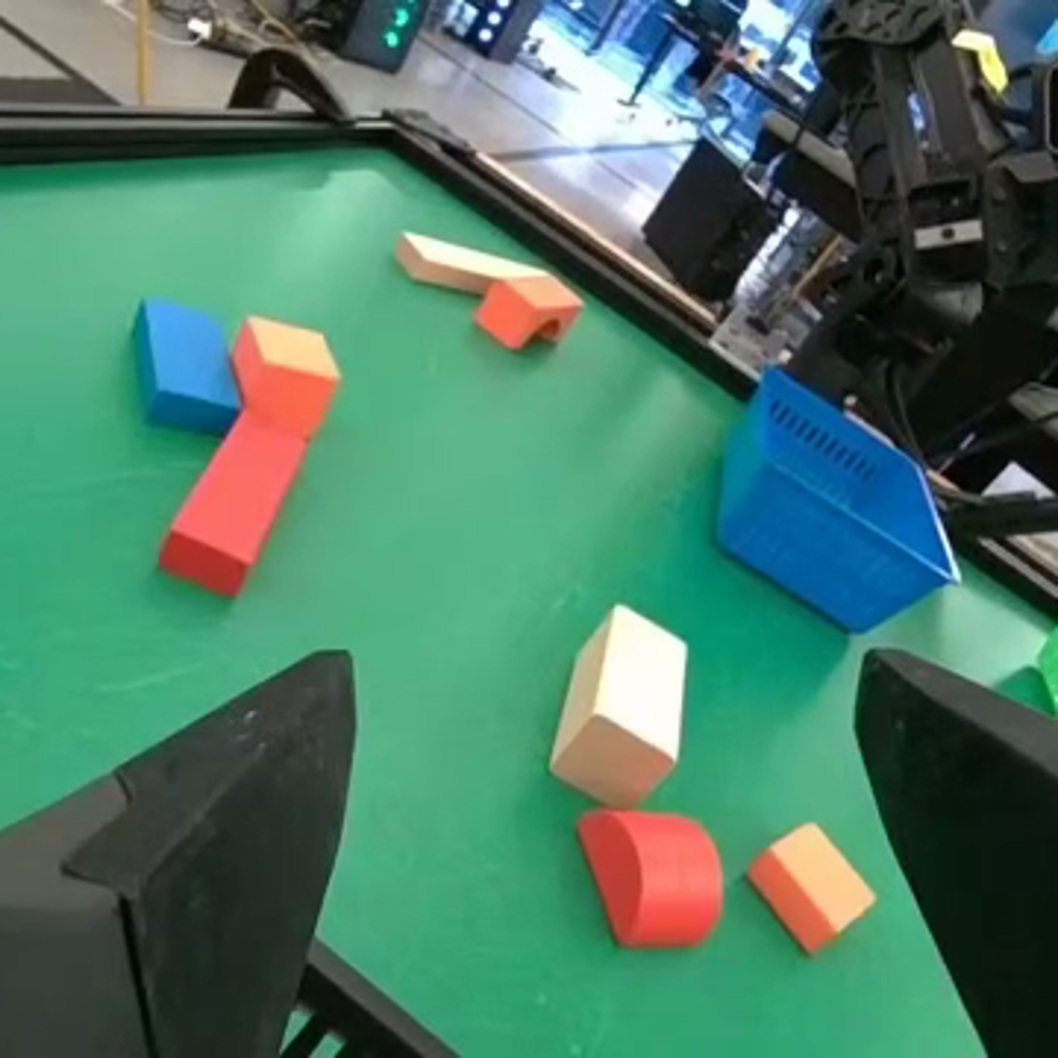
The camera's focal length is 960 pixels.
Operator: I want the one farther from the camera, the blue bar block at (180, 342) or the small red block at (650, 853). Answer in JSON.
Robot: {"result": "blue bar block"}
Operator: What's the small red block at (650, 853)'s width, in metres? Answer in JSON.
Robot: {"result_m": 0.036}
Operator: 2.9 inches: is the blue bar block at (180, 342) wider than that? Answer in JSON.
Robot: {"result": false}
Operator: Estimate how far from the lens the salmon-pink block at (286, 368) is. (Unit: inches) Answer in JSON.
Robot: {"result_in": 13.4}
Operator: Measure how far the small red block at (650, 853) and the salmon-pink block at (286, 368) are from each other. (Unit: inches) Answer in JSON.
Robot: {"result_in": 8.1}
